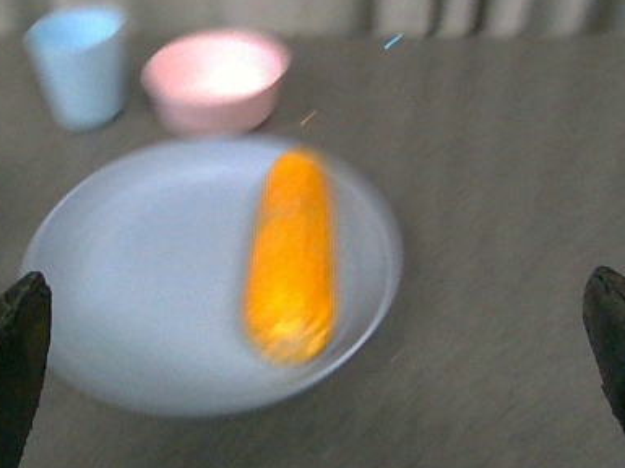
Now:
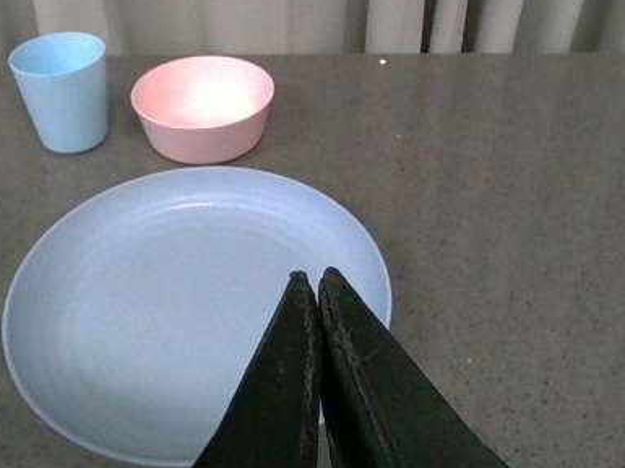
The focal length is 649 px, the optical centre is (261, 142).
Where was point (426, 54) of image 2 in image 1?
[434, 35]
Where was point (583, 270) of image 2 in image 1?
[585, 240]
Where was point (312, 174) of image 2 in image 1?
[321, 148]
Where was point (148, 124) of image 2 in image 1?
[162, 99]
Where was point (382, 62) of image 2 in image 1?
[392, 42]
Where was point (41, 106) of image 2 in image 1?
[58, 79]
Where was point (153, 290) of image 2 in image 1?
[166, 253]
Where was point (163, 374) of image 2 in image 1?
[175, 330]
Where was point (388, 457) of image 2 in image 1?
on the gripper
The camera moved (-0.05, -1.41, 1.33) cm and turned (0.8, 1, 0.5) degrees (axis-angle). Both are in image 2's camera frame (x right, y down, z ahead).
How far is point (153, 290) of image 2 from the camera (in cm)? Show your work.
Match in image 1: (166, 253)
Lens distortion: small
With the camera's turn undone = (166, 253) rotated by (-0.8, -1, -0.5) degrees = (155, 264)
Disparity in y = 264 - 290 = -26 px
Pixels from centre = 264 - 142 = 122 px
Depth = (focal length · move down - pixels from centre · move ahead) / disparity = (649 · (-1.41) - 122 · 1.33) / (-26) = (-915.09 - 162.26) / (-26) = -1077.35 / (-26) = 41.4 cm
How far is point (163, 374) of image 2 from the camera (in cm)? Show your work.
Match in image 1: (175, 330)
Lens distortion: small
With the camera's turn undone = (175, 330) rotated by (-0.8, -1, -0.5) degrees = (165, 341)
Disparity in y = 341 - 374 = -33 px
Pixels from centre = 341 - 142 = 199 px
Depth = (focal length · move down - pixels from centre · move ahead) / disparity = (649 · (-1.41) - 199 · 1.33) / (-33) = (-915.09 - 264.67) / (-33) = -1179.76 / (-33) = 35.8 cm
